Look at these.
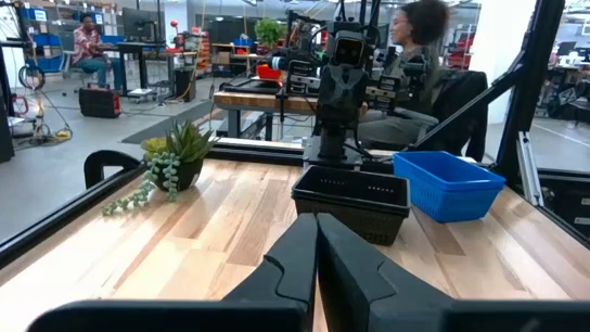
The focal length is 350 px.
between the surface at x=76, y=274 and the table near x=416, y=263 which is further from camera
the table near x=416, y=263
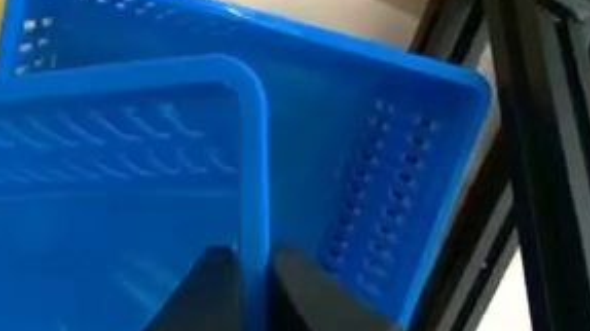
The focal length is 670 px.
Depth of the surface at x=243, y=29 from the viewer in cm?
20 cm
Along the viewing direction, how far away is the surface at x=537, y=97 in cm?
21 cm
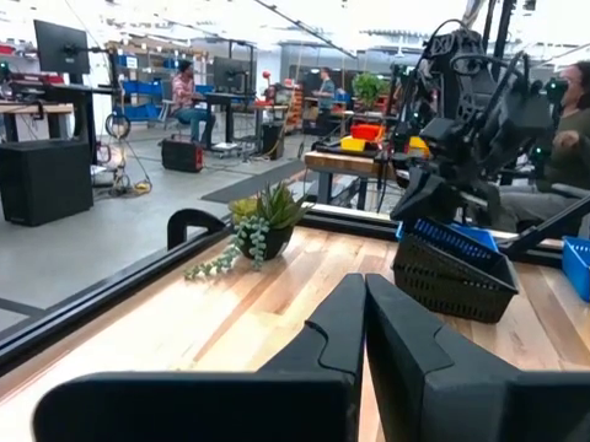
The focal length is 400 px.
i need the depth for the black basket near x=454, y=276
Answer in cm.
47 cm
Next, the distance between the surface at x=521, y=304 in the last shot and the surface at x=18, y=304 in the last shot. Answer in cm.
206 cm
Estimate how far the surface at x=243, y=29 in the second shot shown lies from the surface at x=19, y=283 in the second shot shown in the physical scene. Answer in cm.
10 cm
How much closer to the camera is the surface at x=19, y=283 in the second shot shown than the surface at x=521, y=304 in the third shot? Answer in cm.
38 cm
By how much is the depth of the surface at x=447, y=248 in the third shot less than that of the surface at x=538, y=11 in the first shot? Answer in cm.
9 cm
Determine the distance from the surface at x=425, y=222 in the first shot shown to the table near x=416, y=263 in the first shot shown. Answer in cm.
12 cm
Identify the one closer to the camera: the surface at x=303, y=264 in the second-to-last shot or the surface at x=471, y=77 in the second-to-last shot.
the surface at x=303, y=264 in the second-to-last shot
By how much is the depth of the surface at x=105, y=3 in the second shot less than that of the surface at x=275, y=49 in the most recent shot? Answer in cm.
423 cm
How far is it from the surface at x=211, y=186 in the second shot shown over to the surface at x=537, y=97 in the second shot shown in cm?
12 cm
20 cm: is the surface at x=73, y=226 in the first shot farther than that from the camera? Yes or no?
yes
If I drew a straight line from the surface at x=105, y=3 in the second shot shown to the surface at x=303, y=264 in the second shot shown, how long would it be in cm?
13 cm
